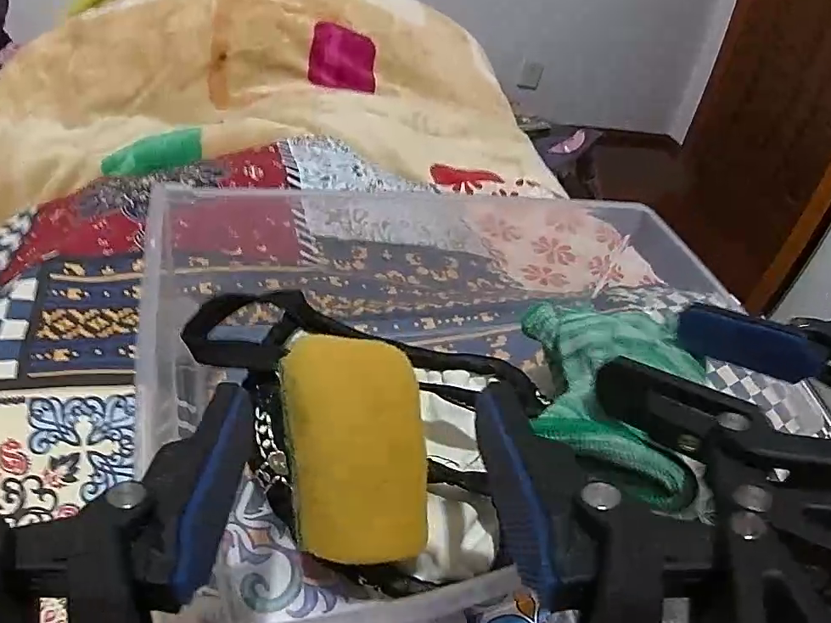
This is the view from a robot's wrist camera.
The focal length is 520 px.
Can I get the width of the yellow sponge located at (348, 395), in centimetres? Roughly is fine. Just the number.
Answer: 4
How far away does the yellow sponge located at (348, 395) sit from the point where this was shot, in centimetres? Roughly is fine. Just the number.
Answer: 13
